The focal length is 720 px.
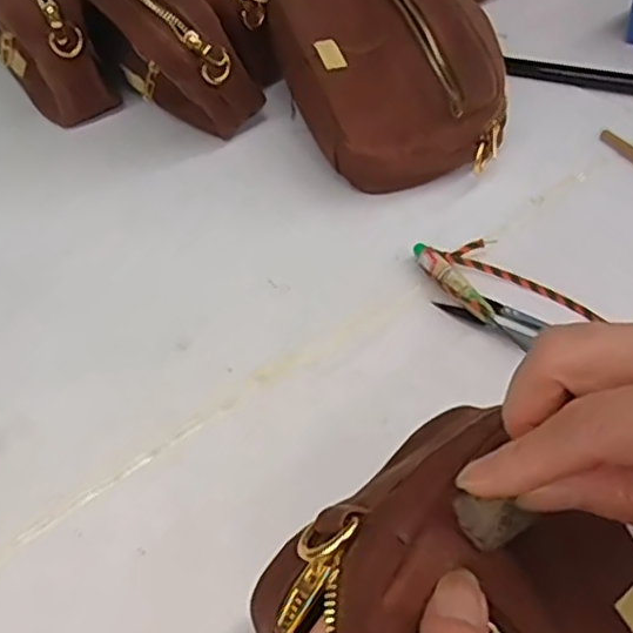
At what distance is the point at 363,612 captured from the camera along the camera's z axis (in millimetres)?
228

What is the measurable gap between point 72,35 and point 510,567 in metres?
0.462

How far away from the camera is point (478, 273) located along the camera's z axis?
1.341 feet

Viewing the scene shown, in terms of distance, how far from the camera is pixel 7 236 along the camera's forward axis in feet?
1.599

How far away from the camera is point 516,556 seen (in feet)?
0.804

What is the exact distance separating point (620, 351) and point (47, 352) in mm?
309

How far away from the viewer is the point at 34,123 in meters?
0.579

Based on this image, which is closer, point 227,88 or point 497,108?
point 497,108

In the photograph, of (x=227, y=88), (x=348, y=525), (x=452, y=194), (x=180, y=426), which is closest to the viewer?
(x=348, y=525)

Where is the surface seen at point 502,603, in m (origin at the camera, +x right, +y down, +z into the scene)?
(0.059, 0.091, 0.233)

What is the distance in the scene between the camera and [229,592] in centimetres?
30.6

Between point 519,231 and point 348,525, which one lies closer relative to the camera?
point 348,525

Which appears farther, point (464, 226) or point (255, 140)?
point (255, 140)

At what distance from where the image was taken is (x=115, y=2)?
18.30 inches

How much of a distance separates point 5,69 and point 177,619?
50.8cm

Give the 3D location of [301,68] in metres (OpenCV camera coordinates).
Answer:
(-0.011, -0.172, 0.496)

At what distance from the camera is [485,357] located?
14.59 inches

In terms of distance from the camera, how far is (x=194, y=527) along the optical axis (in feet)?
1.069

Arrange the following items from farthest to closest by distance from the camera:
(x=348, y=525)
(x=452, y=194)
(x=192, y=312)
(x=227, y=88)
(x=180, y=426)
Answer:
(x=227, y=88), (x=452, y=194), (x=192, y=312), (x=180, y=426), (x=348, y=525)

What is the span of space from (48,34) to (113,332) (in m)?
0.241

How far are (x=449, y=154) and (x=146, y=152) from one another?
0.767 feet

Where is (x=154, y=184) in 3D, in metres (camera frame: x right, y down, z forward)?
(-0.114, -0.093, 0.513)

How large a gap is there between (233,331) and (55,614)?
15.8cm
